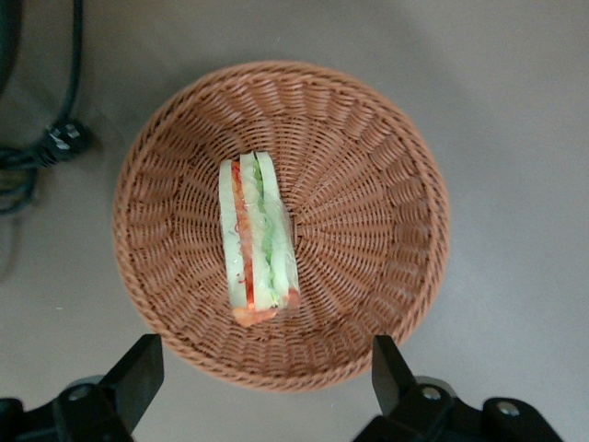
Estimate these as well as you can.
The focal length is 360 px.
So is the sandwich left of the fingers, or right of them? Left.
whats the distance gripper tips -> the basket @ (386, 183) 221 mm.
How far does the sandwich lie from the point of view of this shot? 269 mm.
